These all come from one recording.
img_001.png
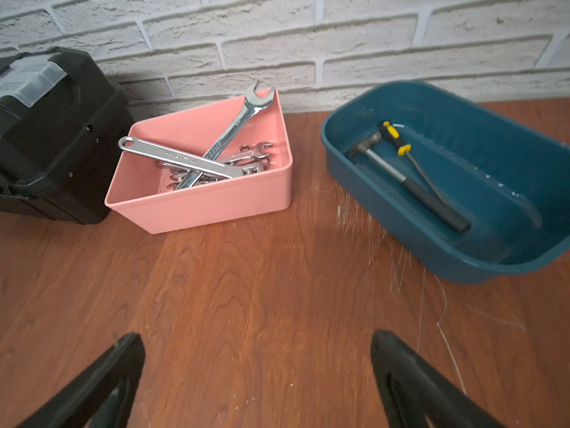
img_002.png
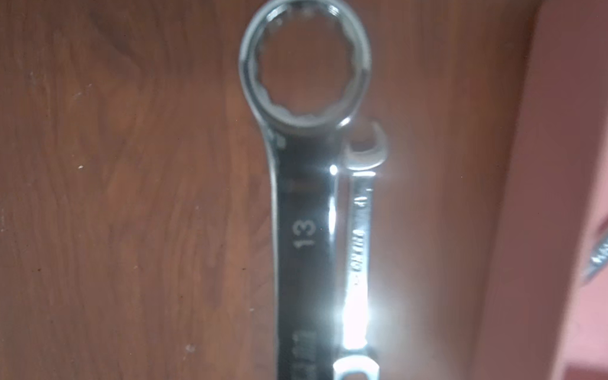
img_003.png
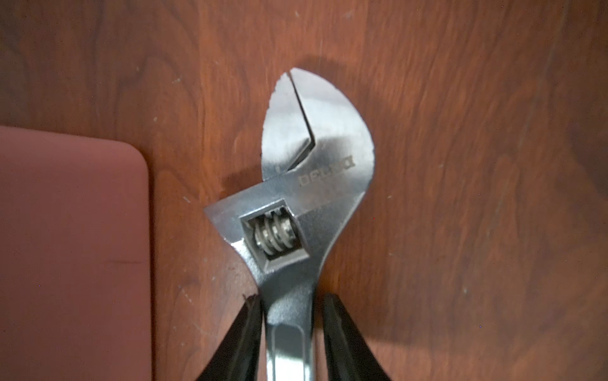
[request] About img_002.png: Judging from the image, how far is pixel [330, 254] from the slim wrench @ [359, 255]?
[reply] 5.8 inches.
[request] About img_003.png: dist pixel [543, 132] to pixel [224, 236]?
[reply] 4.7 inches.
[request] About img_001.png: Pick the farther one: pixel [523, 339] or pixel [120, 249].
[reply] Pixel [120, 249].
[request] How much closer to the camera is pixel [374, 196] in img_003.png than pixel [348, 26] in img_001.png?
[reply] 10.8 inches.
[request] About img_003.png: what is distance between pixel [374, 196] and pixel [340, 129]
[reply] 1.2 inches.
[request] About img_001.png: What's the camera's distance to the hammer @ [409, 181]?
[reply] 12.7 inches.
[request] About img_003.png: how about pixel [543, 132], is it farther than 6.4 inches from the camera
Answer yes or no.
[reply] No.
